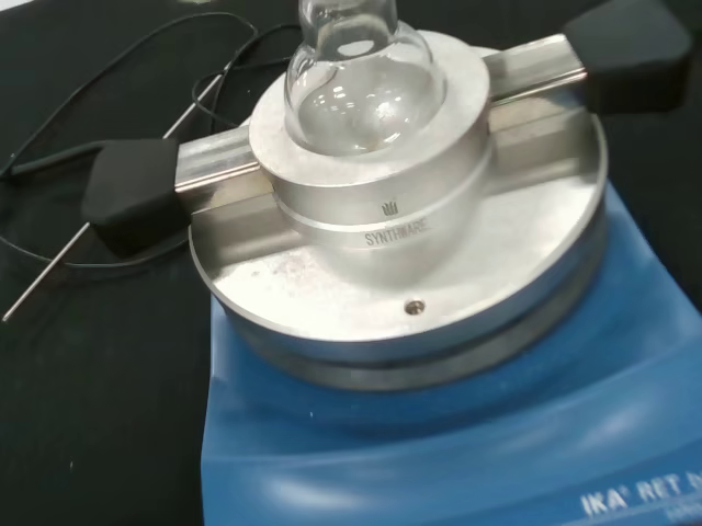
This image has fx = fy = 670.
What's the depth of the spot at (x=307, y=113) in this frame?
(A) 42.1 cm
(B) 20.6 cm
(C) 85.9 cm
B
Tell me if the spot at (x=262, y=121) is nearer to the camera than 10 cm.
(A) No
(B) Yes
A
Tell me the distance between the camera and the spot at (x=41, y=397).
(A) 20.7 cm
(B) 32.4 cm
B
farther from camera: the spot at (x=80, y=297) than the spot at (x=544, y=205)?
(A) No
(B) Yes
B
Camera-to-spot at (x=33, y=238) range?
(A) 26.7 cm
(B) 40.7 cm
B
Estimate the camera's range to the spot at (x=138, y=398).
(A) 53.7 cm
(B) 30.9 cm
B
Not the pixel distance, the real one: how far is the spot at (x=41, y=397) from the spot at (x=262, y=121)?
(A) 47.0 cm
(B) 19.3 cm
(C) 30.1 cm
B
